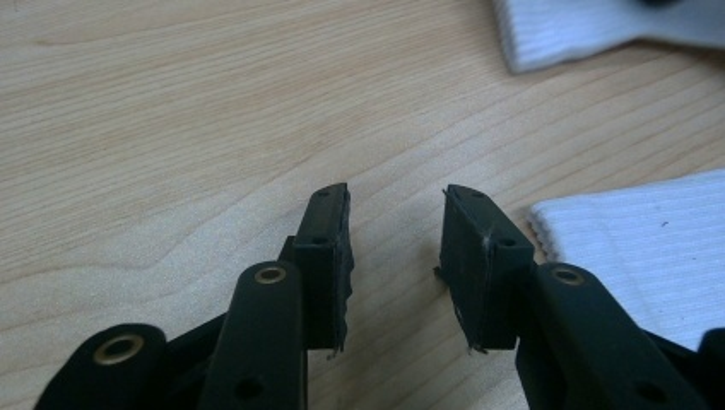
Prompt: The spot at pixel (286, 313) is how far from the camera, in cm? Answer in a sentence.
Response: In this image, the depth of the spot at pixel (286, 313) is roughly 5.9 centimeters.

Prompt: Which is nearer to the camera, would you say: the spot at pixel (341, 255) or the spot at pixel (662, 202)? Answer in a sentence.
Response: Between the spot at pixel (341, 255) and the spot at pixel (662, 202), the one more in the foreground is the spot at pixel (341, 255).

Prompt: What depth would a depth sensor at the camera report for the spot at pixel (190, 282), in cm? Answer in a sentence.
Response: From where the picture was taken, the spot at pixel (190, 282) is about 10.6 centimeters away.

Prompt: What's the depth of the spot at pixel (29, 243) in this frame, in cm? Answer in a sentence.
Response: From where the picture was taken, the spot at pixel (29, 243) is about 11.0 centimeters away.

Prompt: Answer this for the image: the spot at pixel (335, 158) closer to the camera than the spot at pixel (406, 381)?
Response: No.

